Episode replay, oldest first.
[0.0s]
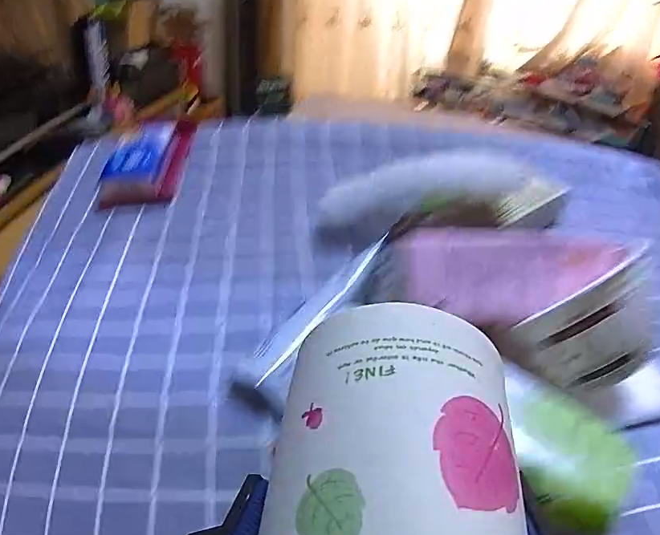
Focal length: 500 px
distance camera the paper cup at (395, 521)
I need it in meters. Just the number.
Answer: 0.07
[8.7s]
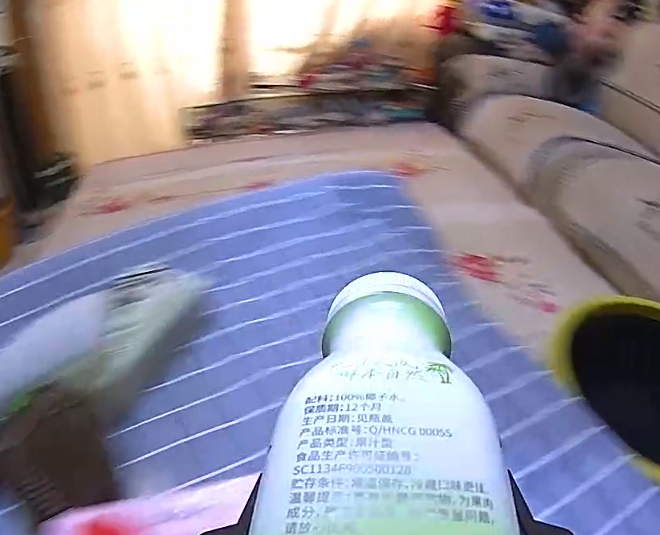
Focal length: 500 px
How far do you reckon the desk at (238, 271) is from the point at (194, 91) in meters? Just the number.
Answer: 2.46
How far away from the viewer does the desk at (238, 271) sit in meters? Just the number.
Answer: 0.40
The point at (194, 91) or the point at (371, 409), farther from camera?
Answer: point at (194, 91)
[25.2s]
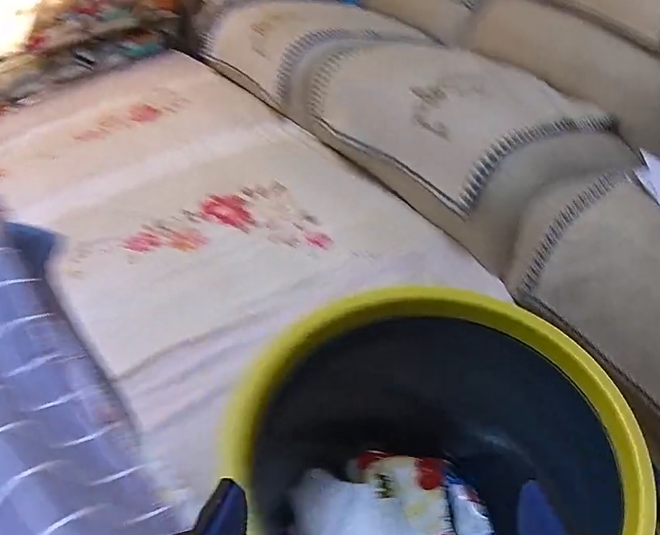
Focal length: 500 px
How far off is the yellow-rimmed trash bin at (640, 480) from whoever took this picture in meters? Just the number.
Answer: 0.21
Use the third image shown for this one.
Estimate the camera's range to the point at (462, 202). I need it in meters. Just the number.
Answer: 0.95
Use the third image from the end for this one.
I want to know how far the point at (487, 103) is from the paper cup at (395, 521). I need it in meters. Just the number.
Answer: 2.63
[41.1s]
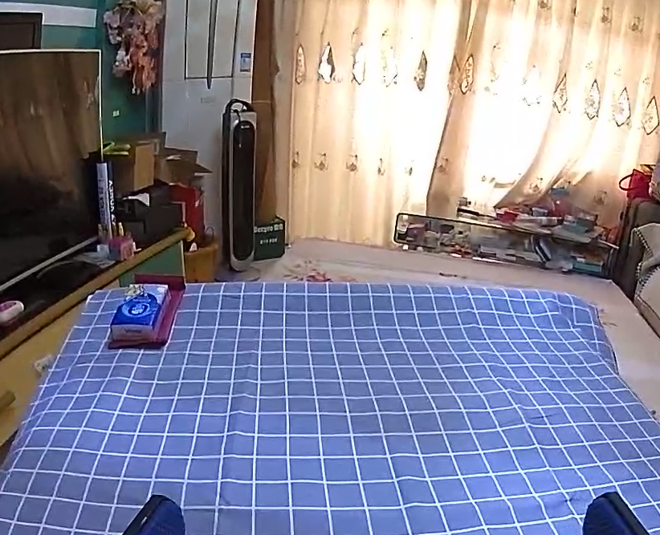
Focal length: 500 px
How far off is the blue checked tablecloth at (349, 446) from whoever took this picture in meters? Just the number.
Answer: 0.37
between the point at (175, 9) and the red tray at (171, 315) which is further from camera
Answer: point at (175, 9)
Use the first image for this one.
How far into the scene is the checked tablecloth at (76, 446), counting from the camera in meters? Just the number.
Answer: 0.21
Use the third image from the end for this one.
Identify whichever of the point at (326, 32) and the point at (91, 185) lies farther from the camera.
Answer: point at (326, 32)
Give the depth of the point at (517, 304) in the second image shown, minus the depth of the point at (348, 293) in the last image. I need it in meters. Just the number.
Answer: 0.57
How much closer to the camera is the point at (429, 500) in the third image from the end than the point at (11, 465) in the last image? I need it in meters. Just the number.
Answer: 0.25
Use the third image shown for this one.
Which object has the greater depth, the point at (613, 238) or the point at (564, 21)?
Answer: point at (564, 21)
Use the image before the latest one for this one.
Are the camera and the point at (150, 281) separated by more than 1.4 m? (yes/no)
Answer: No.
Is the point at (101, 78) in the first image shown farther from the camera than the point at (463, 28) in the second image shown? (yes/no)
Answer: No.
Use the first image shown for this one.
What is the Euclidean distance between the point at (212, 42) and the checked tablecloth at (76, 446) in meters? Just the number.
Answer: 2.39
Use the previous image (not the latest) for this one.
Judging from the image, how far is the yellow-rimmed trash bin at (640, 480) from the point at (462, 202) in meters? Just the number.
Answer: 0.79
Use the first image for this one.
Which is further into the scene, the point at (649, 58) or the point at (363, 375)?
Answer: point at (649, 58)
